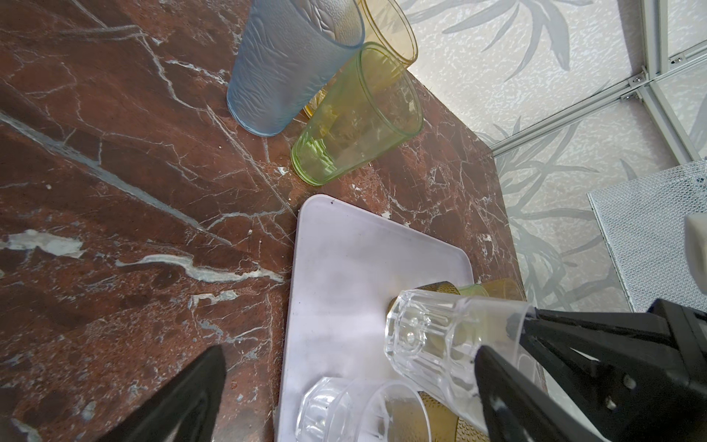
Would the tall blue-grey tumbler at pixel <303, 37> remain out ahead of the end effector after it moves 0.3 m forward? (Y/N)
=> N.
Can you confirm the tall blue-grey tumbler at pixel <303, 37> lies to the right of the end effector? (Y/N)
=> N.
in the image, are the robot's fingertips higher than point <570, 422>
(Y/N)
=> Y.
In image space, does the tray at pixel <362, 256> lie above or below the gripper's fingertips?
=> Above.
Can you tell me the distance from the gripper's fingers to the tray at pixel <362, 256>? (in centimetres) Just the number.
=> 23.1
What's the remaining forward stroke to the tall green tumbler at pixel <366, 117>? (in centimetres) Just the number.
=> 15.3
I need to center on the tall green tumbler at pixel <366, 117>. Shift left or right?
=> right
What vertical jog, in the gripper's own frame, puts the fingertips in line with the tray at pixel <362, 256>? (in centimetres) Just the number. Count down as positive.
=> 10.0
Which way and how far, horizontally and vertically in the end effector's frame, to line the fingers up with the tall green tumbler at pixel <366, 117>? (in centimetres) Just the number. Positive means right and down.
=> (1.3, -6.7)
